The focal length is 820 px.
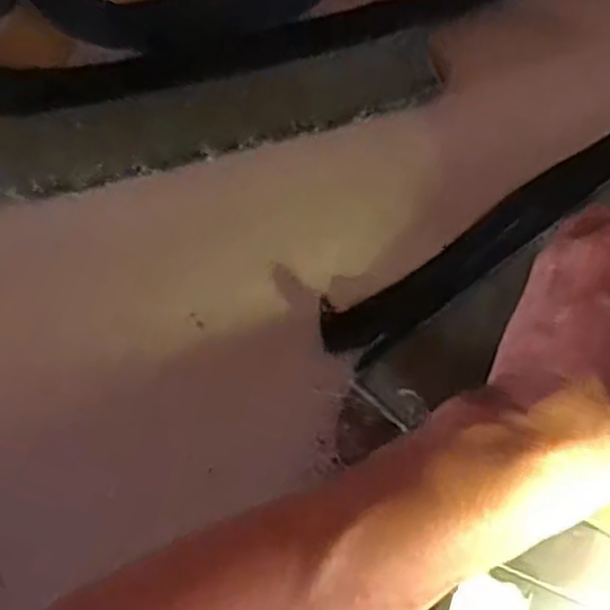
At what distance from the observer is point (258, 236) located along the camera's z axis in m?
0.343

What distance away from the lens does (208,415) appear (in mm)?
303

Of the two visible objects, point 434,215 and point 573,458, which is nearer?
point 573,458

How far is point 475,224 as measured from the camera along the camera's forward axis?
0.336 m

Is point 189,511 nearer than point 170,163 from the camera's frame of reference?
Yes

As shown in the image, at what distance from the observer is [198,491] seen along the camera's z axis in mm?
290

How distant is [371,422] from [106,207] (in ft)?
0.489

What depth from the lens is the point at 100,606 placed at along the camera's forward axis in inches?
8.96

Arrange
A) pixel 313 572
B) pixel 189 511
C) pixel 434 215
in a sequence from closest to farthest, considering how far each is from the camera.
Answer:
pixel 313 572 → pixel 189 511 → pixel 434 215

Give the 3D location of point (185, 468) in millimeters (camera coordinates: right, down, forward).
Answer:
(-42, 58, 294)

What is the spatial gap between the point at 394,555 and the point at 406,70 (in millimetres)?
226

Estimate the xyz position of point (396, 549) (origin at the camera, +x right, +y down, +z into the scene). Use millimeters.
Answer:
(26, 69, 228)

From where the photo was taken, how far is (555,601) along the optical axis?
0.869ft

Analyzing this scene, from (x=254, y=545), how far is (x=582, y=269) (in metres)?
0.138

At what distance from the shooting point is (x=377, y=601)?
22.6 centimetres

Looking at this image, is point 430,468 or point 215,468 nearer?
point 430,468

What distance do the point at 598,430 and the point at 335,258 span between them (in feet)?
0.443

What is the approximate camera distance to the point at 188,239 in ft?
1.130

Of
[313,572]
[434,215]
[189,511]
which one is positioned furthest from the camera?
[434,215]

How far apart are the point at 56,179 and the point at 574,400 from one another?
237mm

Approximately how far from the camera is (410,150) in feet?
1.166

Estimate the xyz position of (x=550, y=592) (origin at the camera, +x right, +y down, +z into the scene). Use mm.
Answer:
(82, 96, 266)

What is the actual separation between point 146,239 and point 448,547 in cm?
18.4
